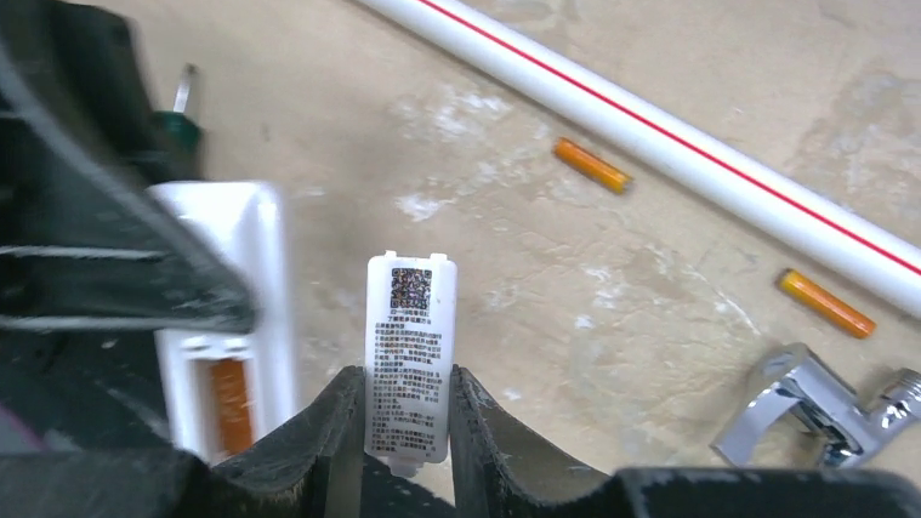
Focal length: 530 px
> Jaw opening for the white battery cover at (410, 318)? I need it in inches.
0.9
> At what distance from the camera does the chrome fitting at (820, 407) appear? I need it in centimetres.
22.6
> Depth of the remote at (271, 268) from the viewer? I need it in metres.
0.174
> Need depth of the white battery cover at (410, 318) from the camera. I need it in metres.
0.138
